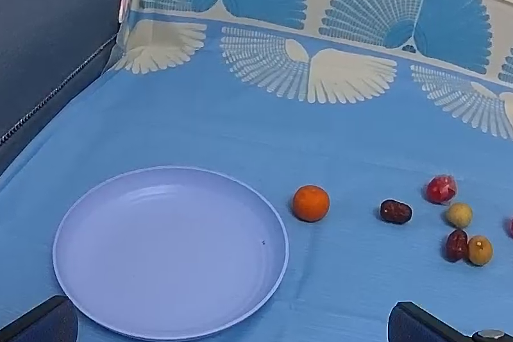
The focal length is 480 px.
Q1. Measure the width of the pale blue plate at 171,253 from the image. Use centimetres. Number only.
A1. 20

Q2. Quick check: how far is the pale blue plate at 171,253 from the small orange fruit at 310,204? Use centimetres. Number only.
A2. 14

